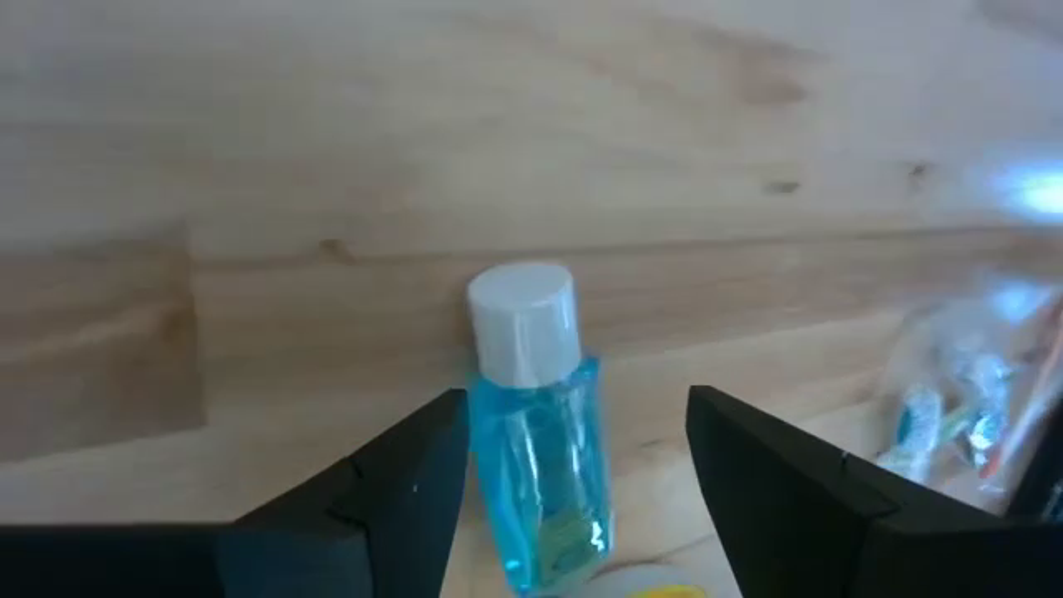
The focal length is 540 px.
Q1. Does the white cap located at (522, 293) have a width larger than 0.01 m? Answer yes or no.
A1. Yes.

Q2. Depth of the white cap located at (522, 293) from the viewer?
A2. Around 113 mm.

